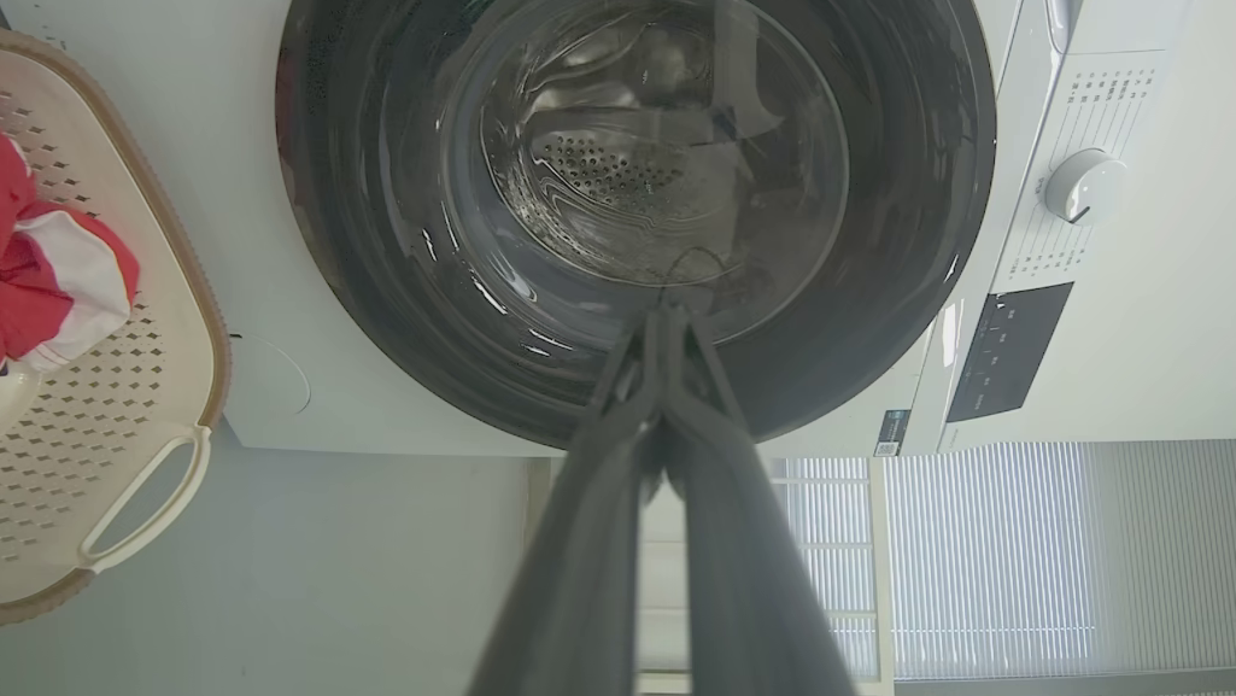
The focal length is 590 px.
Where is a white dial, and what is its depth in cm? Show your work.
Pixel: (1083, 185)
Endpoints: (1066, 219), (1101, 149)
Size in pixels = sqrt((1101 - 1066)**2 + (219 - 149)**2) = 78 px
Actual size ~ 5.7 cm
Distance from the camera = focal length * actual size / size in pixels = 590 * 5.7 / 78 = 43.1 cm
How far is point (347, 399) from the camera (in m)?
0.573
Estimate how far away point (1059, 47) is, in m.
0.391
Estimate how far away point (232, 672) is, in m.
0.629
